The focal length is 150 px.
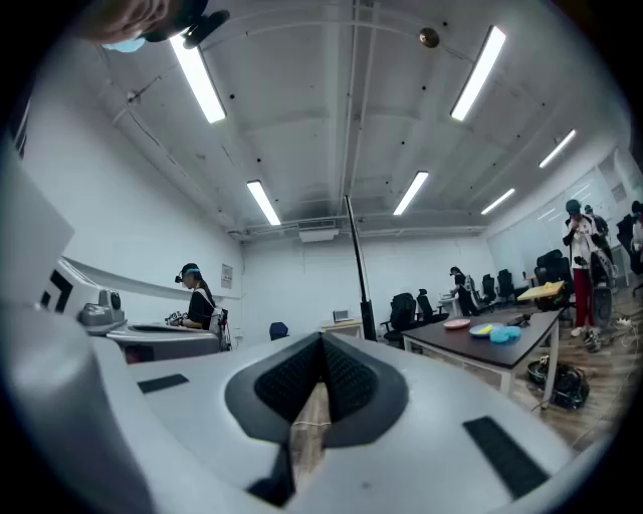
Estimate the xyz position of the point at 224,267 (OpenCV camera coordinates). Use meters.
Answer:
(-2.354, 0.254, 3.214)

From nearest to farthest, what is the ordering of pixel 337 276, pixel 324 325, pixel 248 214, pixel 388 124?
pixel 388 124, pixel 324 325, pixel 248 214, pixel 337 276

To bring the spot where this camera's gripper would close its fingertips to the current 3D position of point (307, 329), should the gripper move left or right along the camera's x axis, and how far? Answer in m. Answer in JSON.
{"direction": "left", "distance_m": 0.384}

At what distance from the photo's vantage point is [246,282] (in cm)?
383.7

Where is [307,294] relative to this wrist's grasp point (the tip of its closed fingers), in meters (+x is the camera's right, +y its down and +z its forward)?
(-0.397, 0.906, 3.648)

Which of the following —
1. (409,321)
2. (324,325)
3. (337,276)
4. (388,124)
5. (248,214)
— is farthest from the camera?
(337,276)

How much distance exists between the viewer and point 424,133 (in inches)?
76.08

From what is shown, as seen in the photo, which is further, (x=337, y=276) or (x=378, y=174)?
(x=337, y=276)

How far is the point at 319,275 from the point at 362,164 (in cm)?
275.7

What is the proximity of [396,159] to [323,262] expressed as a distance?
2944mm

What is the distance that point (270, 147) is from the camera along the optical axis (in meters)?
2.026

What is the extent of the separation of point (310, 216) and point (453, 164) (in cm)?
375.3

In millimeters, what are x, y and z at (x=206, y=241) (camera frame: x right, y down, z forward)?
(-2449, -322, 2693)

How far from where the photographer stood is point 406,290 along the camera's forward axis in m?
3.639

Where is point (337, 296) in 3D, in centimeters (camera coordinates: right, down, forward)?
(33.0, 100.3, 372.7)

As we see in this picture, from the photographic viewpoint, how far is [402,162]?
259.3cm

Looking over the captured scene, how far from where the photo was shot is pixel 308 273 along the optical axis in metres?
3.921

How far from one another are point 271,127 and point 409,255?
167.24 inches

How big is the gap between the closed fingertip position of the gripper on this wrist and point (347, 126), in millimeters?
2354

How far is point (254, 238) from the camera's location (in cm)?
413.6

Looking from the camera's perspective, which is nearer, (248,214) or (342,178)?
(342,178)

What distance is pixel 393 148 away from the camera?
2297 millimetres

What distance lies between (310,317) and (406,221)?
12.200 ft

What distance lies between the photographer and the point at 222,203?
2.696 metres

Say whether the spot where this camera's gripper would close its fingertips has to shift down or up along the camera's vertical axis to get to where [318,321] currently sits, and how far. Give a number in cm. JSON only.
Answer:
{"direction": "down", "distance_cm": 154.2}

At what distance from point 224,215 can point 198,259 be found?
1.037 m

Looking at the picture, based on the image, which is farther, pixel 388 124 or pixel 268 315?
pixel 268 315
